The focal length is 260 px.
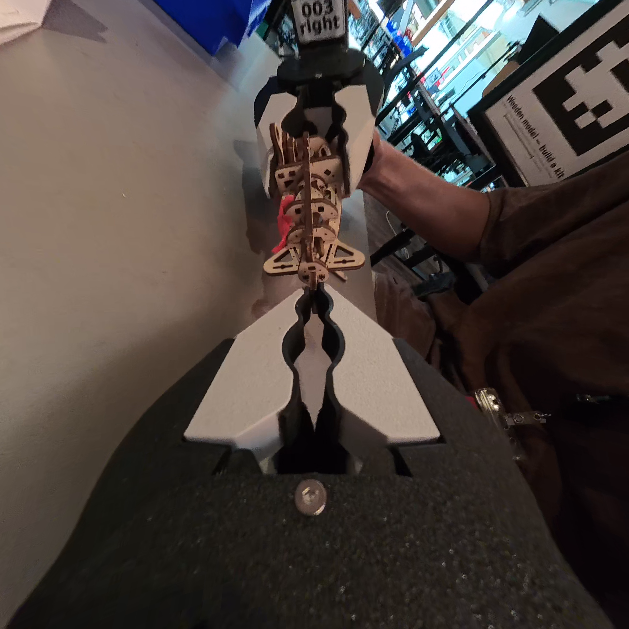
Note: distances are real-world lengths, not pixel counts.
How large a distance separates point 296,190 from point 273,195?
0.019 meters

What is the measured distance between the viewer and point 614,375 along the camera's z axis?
24.9 centimetres

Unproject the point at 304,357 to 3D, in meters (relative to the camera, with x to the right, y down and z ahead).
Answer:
(-0.008, 0.031, 0.192)

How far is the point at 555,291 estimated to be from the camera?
309mm

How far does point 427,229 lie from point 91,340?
0.417 m

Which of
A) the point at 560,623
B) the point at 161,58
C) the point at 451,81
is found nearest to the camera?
the point at 560,623

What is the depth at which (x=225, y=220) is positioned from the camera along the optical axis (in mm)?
199

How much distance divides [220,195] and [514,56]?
270.1 cm

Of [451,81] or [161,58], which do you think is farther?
[451,81]

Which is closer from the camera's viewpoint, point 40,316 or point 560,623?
point 560,623

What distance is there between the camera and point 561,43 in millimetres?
433

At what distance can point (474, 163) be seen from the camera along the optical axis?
82.57 inches

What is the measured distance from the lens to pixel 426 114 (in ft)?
8.519

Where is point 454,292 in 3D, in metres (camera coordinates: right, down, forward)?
(0.242, -0.039, 0.456)

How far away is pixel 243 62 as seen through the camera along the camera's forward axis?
0.345 metres

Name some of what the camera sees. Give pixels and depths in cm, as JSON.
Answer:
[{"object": "beige table", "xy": [102, 221], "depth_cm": 13.8}, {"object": "pale wooden model", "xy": [314, 218], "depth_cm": 15.9}, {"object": "blue bin", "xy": [211, 20], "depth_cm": 27.1}, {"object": "framed marker sign", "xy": [561, 112], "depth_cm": 43.6}]

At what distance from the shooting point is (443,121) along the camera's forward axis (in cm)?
229.0

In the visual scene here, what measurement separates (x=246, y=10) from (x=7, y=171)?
0.285 meters
